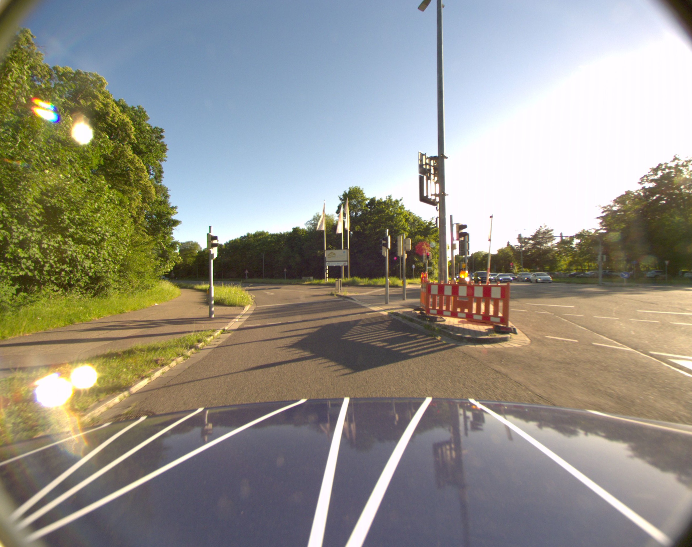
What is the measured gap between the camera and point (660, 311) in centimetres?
889

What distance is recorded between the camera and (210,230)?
9.22m

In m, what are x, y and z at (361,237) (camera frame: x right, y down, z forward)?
(3.10, -8.64, 54.34)

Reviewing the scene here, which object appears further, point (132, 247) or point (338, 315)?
point (132, 247)

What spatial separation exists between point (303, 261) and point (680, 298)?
197 feet

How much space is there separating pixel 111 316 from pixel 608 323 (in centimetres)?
1705

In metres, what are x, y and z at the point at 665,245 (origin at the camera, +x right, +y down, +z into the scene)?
(48.62, -4.62, 37.16)

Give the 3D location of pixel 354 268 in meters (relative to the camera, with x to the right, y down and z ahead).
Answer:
(1.46, -1.58, 51.95)

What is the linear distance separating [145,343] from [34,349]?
212 cm

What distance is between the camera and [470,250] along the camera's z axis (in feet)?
119

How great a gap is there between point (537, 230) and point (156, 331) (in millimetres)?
87679

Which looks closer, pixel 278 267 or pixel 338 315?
pixel 338 315

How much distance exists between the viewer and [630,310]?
920 cm

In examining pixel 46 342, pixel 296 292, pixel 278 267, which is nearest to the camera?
pixel 46 342

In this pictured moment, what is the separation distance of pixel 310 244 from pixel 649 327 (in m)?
56.0

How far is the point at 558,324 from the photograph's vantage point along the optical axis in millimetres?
7190

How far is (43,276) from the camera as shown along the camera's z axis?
930 cm

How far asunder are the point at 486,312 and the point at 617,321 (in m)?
3.50

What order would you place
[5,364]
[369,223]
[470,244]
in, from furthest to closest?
[369,223] > [470,244] > [5,364]

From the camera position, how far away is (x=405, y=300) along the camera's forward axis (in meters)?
14.3

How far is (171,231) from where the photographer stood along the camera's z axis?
87.6 ft

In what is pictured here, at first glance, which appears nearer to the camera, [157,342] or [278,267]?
[157,342]

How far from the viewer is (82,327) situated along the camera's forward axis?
791cm
